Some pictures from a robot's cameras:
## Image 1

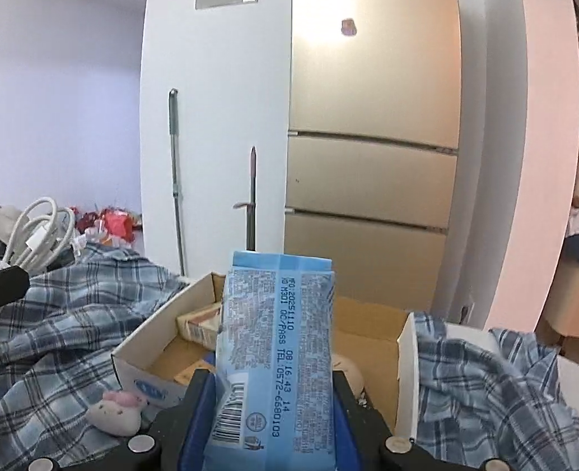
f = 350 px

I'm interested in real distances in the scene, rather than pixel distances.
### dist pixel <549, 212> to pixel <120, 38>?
3664 mm

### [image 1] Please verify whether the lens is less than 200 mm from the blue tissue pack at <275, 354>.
yep

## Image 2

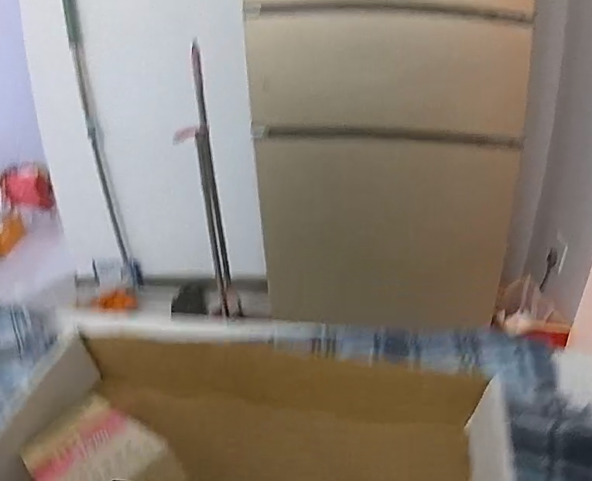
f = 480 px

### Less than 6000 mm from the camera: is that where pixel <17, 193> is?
yep

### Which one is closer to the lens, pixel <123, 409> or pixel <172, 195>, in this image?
pixel <123, 409>

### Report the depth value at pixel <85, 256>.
1779 mm

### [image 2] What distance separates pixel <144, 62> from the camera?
1394 mm

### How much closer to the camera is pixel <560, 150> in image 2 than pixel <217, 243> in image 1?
554 mm

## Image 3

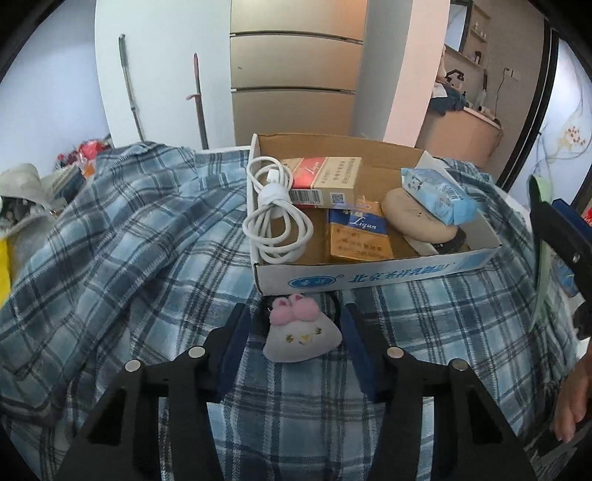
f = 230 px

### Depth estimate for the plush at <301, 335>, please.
122 mm

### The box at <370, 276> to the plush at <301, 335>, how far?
65 mm

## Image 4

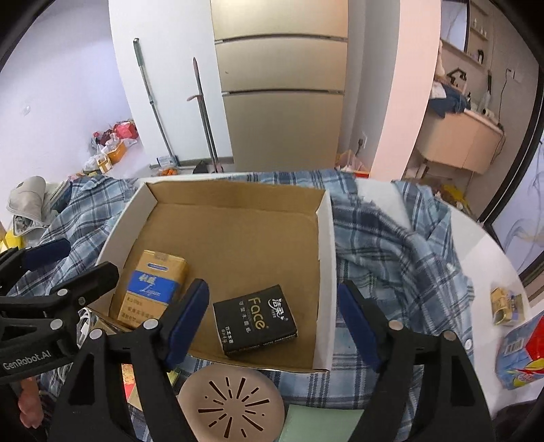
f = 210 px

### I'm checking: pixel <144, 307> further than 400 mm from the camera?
nope

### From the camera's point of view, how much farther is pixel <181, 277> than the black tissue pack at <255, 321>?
32 mm

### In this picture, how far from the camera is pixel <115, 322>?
147 mm

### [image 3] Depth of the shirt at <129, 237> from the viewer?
159 mm

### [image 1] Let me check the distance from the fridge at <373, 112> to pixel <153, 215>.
1329 mm

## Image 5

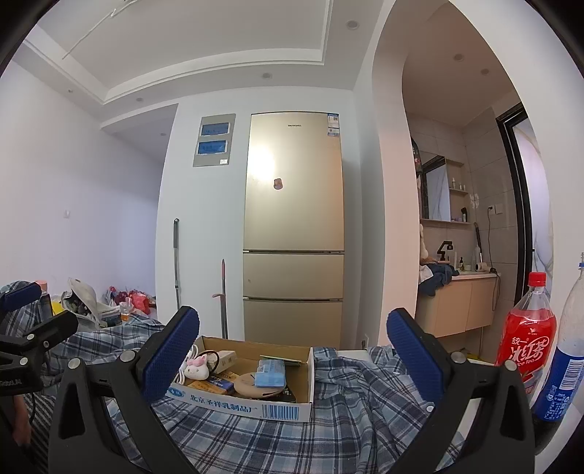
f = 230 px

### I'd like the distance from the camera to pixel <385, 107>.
1222 mm

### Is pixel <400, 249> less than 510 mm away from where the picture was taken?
nope

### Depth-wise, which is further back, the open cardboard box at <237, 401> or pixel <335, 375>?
pixel <335, 375>

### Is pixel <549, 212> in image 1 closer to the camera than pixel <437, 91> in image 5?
yep

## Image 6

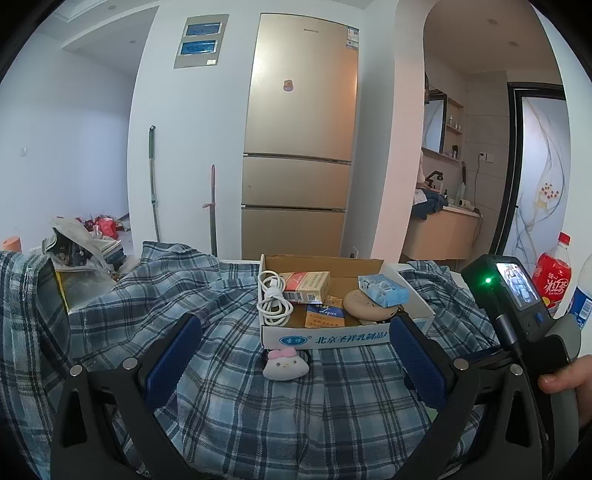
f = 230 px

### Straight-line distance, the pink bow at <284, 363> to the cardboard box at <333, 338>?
70 mm

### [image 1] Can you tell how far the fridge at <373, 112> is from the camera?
962 mm

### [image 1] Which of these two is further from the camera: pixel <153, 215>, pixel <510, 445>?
pixel <153, 215>

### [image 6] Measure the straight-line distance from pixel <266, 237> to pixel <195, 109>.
1042 mm

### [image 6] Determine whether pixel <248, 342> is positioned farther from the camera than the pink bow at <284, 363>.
yep

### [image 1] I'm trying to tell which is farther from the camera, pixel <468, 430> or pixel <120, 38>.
pixel <120, 38>

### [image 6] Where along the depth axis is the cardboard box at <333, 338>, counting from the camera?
250 mm

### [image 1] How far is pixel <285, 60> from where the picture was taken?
1450 mm

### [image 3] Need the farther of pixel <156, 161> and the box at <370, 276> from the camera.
pixel <156, 161>

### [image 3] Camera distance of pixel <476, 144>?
1105 mm

